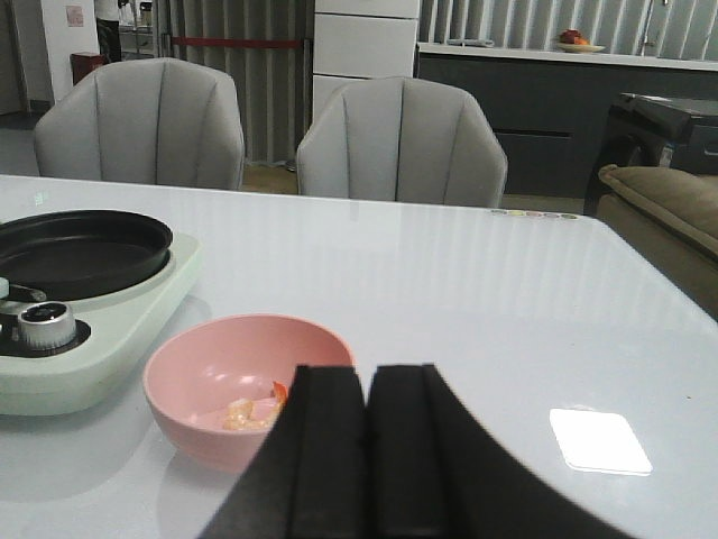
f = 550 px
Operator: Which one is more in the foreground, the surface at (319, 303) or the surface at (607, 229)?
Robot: surface at (319, 303)
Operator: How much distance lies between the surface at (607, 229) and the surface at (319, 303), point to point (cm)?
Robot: 53.2
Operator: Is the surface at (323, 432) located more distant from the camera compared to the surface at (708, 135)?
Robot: no
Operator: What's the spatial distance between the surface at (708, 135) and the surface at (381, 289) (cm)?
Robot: 160.3
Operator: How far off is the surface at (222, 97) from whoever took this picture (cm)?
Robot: 130.0
